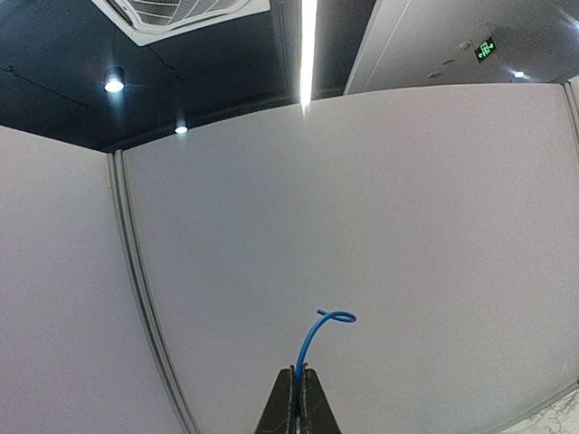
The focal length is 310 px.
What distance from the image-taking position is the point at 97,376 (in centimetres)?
40.7

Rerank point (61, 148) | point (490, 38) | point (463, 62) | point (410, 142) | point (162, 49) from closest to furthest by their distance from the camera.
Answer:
point (61, 148) < point (410, 142) < point (490, 38) < point (463, 62) < point (162, 49)

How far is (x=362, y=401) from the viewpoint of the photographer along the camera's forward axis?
0.623 metres

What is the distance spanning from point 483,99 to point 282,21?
2.531m

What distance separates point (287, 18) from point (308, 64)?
547 millimetres

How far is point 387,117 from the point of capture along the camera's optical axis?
60.5 centimetres

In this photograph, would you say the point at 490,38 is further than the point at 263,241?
Yes

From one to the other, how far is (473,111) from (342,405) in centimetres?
75.5

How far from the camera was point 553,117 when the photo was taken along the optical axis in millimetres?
596

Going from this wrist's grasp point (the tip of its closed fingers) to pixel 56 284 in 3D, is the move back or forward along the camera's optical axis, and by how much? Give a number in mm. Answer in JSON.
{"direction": "forward", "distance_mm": 287}

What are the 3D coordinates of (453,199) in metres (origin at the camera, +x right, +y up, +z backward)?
(0.348, 0.052, -0.608)

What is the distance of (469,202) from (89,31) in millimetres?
3013

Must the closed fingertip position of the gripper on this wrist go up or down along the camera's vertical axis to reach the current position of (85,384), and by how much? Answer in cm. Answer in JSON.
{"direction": "down", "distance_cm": 21.2}

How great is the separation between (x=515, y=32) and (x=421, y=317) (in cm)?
282.6

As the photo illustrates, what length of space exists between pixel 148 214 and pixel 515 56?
10.482 ft

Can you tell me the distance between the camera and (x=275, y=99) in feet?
11.762

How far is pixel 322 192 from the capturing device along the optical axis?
0.612 meters

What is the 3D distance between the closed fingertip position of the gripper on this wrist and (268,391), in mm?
631

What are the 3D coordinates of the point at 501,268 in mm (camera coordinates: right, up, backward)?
(493, -107, -610)

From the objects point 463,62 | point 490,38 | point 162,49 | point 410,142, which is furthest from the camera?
point 162,49

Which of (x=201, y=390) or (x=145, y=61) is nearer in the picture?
(x=201, y=390)

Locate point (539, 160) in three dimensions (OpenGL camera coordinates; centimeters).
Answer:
(62.9, 16.1, -60.0)

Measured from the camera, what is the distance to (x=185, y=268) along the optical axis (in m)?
0.622

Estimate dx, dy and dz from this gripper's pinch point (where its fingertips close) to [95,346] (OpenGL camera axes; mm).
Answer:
(-355, -166, -339)

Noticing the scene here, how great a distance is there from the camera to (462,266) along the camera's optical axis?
61.1 centimetres

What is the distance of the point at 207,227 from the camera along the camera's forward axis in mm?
619
